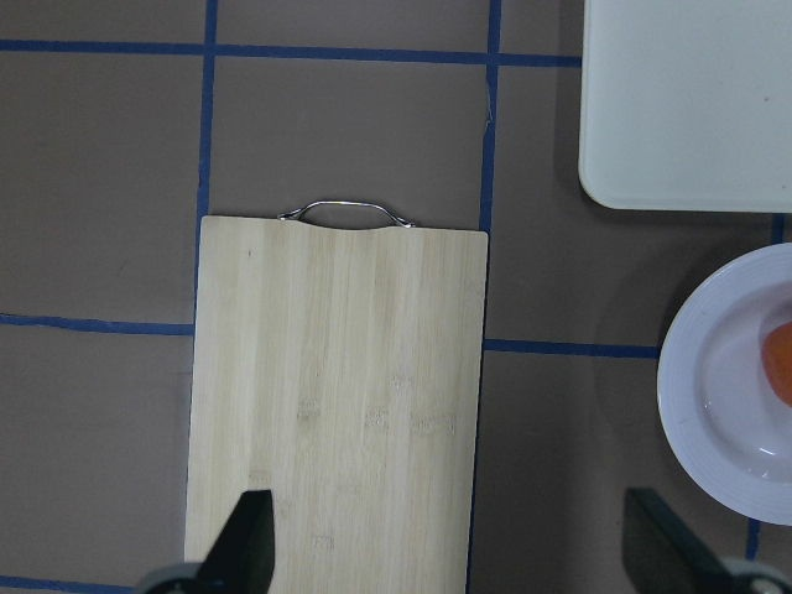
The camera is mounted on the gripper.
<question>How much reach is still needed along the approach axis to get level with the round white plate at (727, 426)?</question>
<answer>306 millimeters</answer>
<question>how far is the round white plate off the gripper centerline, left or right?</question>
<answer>right by 255 millimeters</answer>
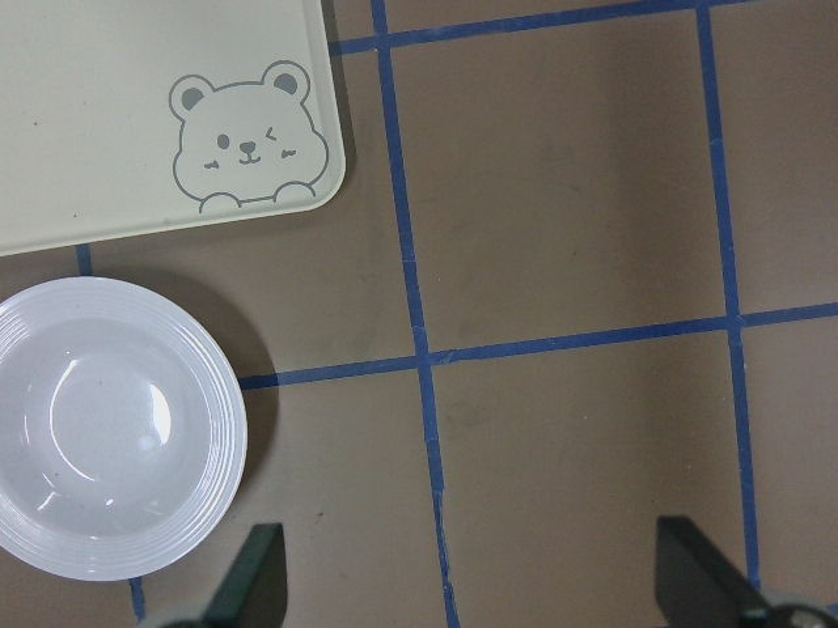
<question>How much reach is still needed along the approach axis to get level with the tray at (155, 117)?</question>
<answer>310 millimeters</answer>
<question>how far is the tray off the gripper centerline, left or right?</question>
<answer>left by 210 millimeters</answer>
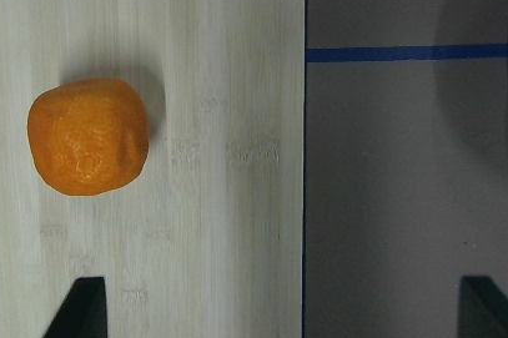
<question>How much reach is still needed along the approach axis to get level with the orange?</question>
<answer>185 millimeters</answer>
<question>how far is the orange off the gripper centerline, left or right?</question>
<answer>left by 101 millimeters</answer>
